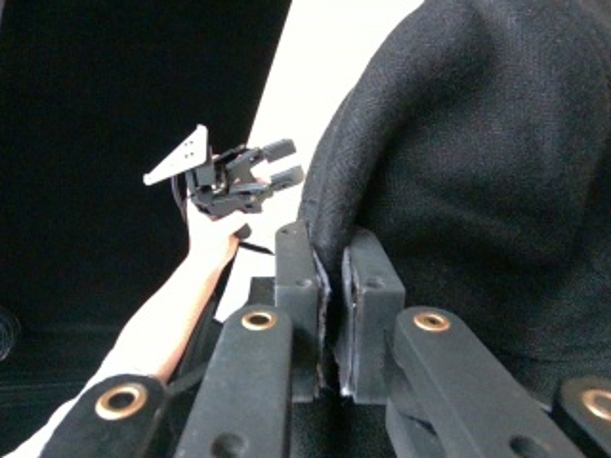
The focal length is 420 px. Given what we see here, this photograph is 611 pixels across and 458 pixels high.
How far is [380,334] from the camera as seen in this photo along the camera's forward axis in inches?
3.19

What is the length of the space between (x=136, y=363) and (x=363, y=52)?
0.502 meters

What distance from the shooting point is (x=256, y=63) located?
131.4 centimetres

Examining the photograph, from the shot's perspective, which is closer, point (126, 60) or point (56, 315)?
point (126, 60)

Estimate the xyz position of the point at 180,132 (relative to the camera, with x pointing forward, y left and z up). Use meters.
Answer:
(1.290, 0.395, 0.304)

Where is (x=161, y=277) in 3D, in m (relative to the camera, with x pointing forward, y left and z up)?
(1.482, 0.524, -0.177)

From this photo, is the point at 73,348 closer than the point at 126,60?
No

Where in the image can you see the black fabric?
(514, 144)

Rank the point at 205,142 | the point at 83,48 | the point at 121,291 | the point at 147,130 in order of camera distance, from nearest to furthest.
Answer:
the point at 205,142 → the point at 83,48 → the point at 147,130 → the point at 121,291

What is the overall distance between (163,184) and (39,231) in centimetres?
39.4

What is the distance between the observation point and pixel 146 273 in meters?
1.447

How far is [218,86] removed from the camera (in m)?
1.286

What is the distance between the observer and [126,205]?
130.7cm

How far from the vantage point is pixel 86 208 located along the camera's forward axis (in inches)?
49.30

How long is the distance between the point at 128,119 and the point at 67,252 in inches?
18.58

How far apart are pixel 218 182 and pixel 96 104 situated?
875 millimetres

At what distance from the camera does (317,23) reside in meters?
0.609

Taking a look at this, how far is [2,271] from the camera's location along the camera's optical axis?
3.973ft
